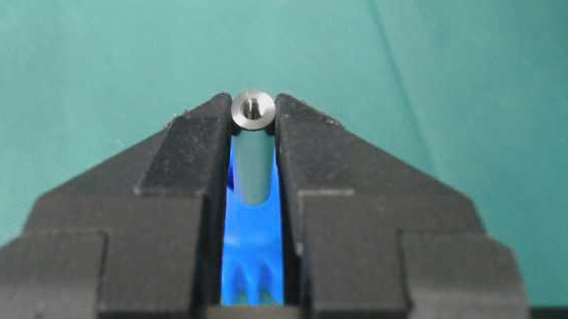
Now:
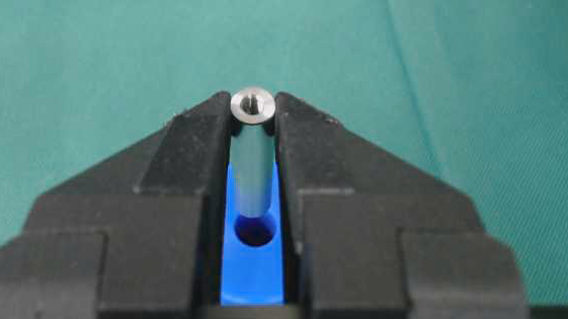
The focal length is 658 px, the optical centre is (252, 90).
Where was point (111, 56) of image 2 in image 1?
[105, 38]
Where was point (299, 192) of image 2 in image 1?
on the gripper
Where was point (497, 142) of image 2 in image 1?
[472, 104]
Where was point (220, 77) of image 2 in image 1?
[209, 54]
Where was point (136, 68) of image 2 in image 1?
[129, 49]
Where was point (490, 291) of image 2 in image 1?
on the gripper
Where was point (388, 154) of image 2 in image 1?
on the gripper
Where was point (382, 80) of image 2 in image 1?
[362, 51]
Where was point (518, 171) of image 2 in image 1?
[492, 131]
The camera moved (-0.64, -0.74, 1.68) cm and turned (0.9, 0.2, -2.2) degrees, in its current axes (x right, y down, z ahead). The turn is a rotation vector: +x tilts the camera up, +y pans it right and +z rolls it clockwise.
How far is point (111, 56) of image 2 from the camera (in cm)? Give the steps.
Match in image 1: (105, 38)
Lens distortion: small
Without the rotation = (105, 38) rotated by (-0.9, -0.2, 2.2) degrees = (105, 43)
Disparity in y = 43 − 56 = -13 px
Pixels from centre = 43 − 90 = -47 px
Depth = (focal length × move down − pixels from centre × move ahead) ÷ disparity = (658 × (-0.74) − (-47) × 1.68) ÷ (-13) = (-486.92 − (-78.96)) ÷ (-13) = -407.96 ÷ (-13) = 31.4 cm
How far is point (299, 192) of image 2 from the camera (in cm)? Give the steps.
Match in image 1: it moves with the camera, so can't triangulate
Depth by eye ≈ 10.2 cm
